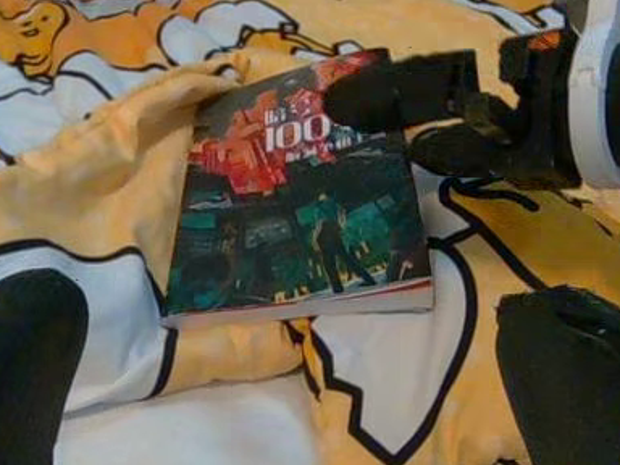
1. Between the surface at [331, 176] and the surface at [223, 404], how far is it (cm)? Roughly is fine.
About 14 cm apart.
2. which is nearer, the surface at [362, 218] or the surface at [131, 121]
The surface at [362, 218] is closer.
3. How far does the surface at [446, 349] lie from the point of view of this shot (cm)? Roughly is fine.
Looks like 32 cm.
4. Let me know the depth of the surface at [331, 176]. Give it in cm. Roughly is fine.
The camera is 39 cm from the surface at [331, 176].
